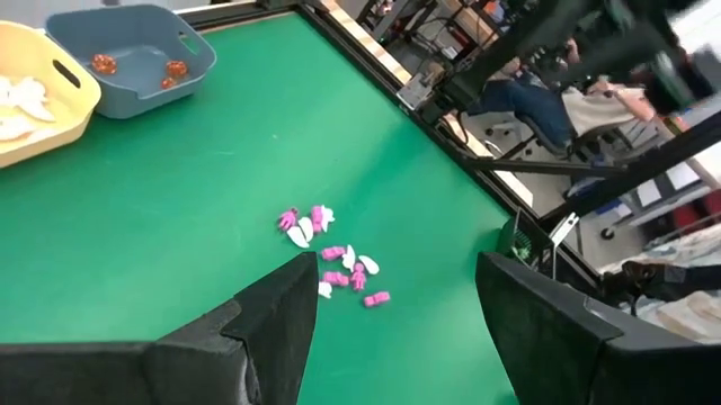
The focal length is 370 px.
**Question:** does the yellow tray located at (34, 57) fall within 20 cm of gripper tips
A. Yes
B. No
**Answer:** B.

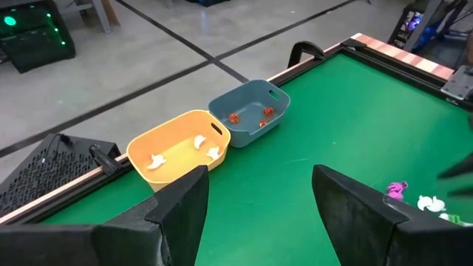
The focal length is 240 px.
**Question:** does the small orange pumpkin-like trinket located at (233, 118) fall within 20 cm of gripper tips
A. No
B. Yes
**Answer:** A.

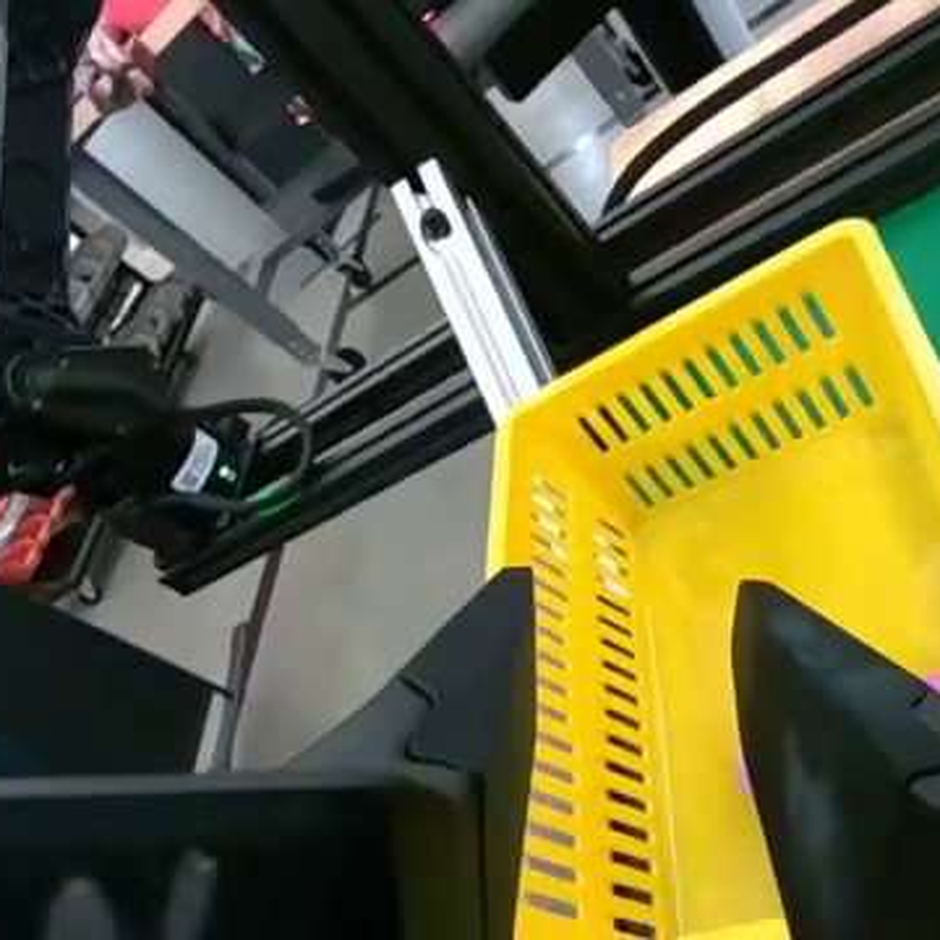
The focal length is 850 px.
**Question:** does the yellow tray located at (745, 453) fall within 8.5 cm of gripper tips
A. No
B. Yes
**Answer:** A.

